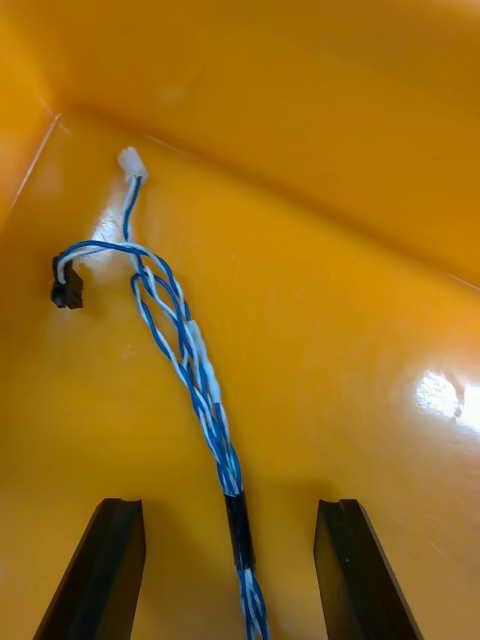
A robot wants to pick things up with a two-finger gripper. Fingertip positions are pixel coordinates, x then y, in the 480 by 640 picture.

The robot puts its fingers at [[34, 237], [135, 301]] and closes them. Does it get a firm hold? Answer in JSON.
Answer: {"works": true}

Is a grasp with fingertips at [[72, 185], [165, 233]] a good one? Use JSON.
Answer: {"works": false, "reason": "misses"}

